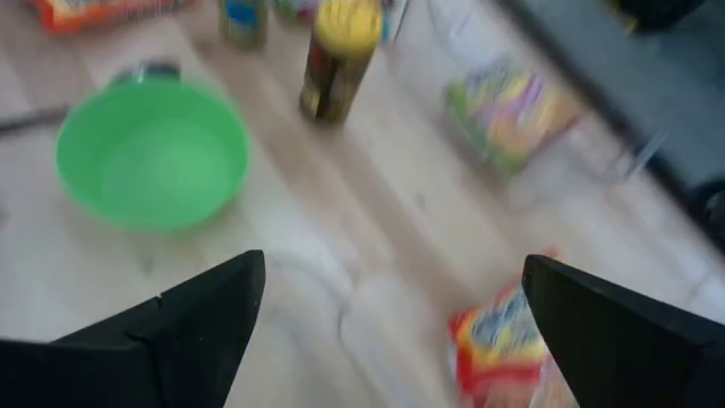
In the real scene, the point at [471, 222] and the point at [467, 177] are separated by 2 inches, point to point.
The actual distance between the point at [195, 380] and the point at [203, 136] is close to 11 inches.
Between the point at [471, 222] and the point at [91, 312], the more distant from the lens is the point at [471, 222].
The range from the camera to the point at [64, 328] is 9 inches.
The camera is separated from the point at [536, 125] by 14 inches.
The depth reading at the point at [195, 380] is 3 inches.
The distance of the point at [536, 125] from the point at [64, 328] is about 16 inches.
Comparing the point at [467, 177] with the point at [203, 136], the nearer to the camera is the point at [203, 136].
